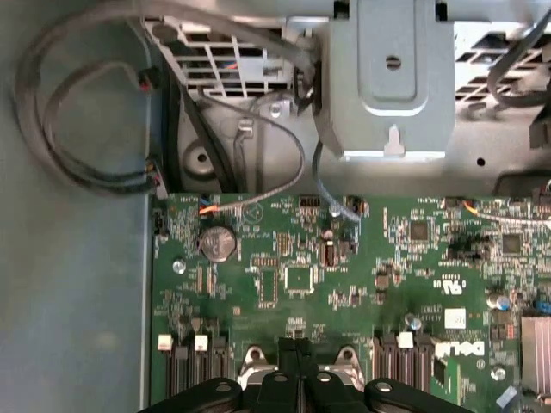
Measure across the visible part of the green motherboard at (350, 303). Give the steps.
Actual size: about 23.4 cm
Opposite edges: (152, 300), (533, 306)
Size in the image = sqrt((533 - 152)^2 + (306 - 300)^2) = 381 px
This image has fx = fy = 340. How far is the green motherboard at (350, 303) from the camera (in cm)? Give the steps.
Depth = focal length * actual size / size in the image = 340 * 23.4 / 381 = 20.9 cm
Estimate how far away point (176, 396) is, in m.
0.096
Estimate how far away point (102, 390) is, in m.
0.152
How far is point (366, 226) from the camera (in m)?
0.209
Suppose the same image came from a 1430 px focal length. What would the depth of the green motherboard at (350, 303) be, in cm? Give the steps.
Depth = focal length * actual size / size in the image = 1430 * 23.4 / 381 = 87.8 cm
